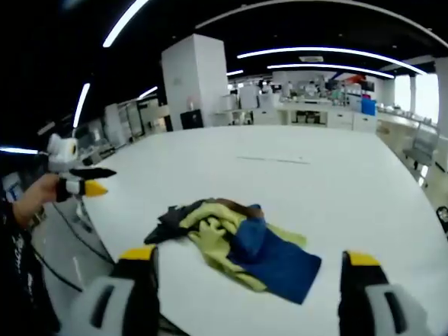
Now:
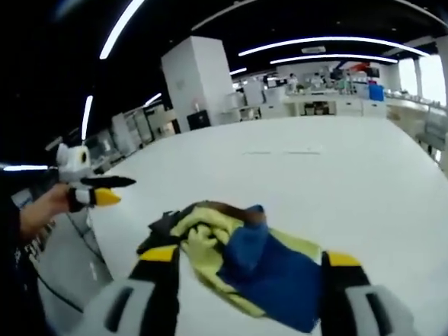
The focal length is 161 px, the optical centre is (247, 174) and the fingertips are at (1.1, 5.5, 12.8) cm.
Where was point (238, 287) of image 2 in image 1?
[246, 267]
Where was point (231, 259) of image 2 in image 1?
[239, 245]
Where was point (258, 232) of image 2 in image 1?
[259, 225]
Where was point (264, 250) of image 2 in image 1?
[264, 239]
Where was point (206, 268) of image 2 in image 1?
[216, 253]
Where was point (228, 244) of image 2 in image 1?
[237, 233]
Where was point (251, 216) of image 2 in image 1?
[252, 212]
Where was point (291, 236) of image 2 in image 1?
[282, 230]
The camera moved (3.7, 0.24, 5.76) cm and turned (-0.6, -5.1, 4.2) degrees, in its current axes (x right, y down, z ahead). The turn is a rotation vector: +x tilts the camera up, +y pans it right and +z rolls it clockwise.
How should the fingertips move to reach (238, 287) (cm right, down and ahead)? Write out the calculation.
Same point in image 1: (246, 267)
Lens distortion: too large to triangulate
Estimated depth ~ 16.2 cm
Right of the camera ~ -1.2 cm
Down from the camera ~ 13.9 cm
From the fingertips = (right, down, depth) - fingertips = (-1.2, 13.9, 16.2) - (1.1, 5.5, 12.8) = (-2.3, 8.4, 3.4) cm
Would closing now pinch that exact spot? no
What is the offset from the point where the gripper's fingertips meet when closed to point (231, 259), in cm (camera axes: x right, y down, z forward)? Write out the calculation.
Same point in image 1: (239, 245)
Lens distortion: too large to triangulate
Estimated depth ~ 18.7 cm
Right of the camera ~ -2.1 cm
Down from the camera ~ 11.0 cm
From the fingertips = (right, down, depth) - fingertips = (-2.1, 11.0, 18.7) - (1.1, 5.5, 12.8) = (-3.2, 5.5, 5.9) cm
Would closing now pinch that exact spot? no
